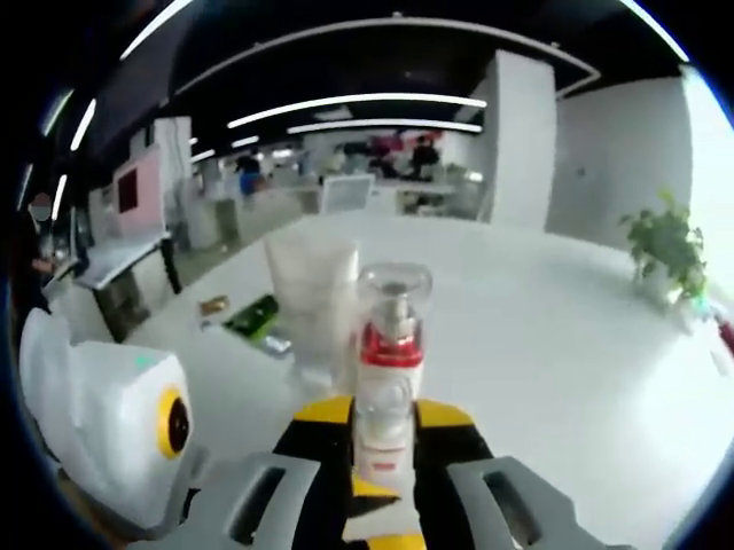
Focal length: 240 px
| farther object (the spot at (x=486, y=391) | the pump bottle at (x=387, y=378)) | The spot at (x=486, y=391) |
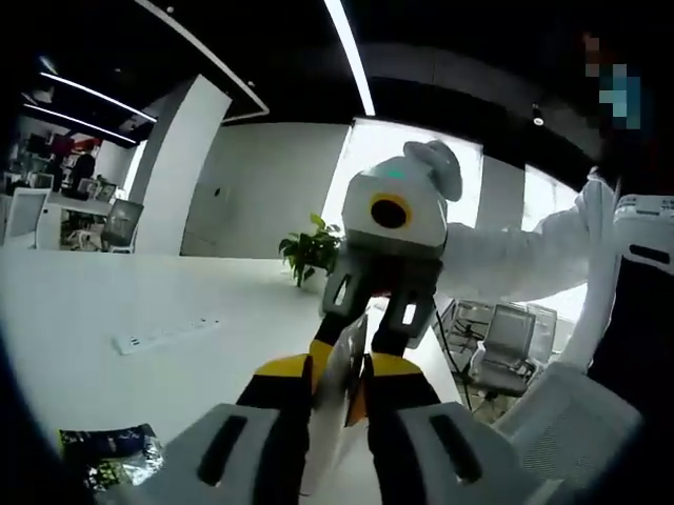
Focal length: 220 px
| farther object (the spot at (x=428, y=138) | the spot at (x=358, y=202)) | The spot at (x=428, y=138) |
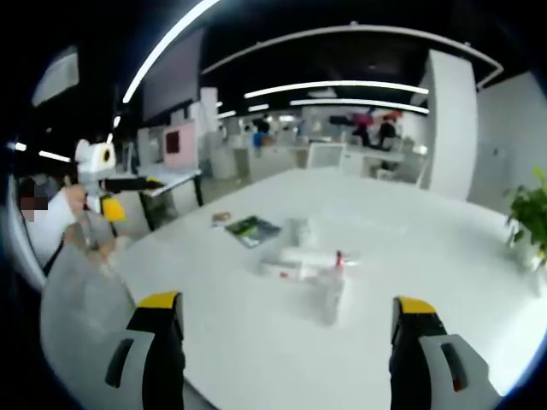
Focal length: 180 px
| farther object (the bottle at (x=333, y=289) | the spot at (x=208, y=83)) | The spot at (x=208, y=83) |
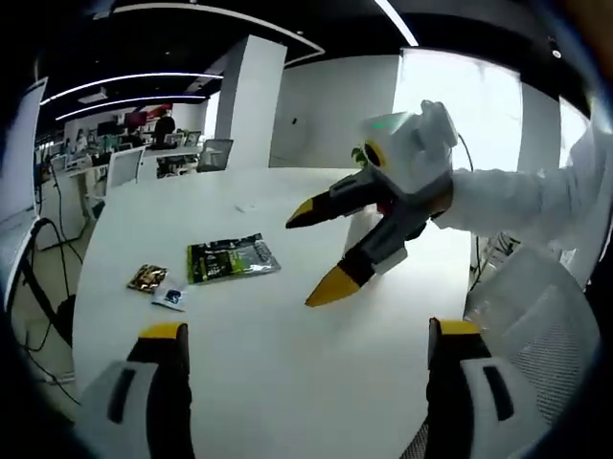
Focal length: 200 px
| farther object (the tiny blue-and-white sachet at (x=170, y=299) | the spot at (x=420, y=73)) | The spot at (x=420, y=73) |
